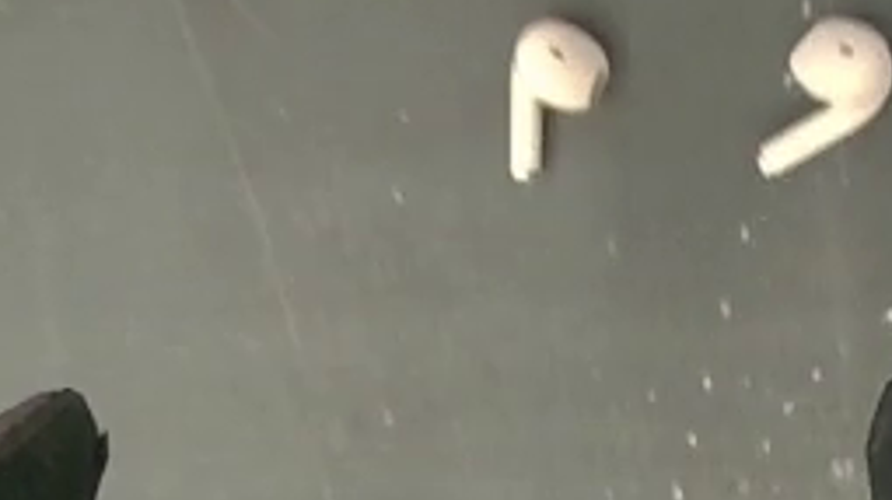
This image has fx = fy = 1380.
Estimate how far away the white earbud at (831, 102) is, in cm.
24.6
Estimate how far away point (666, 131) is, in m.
0.26
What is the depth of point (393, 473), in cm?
29.5
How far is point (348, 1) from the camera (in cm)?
28.4
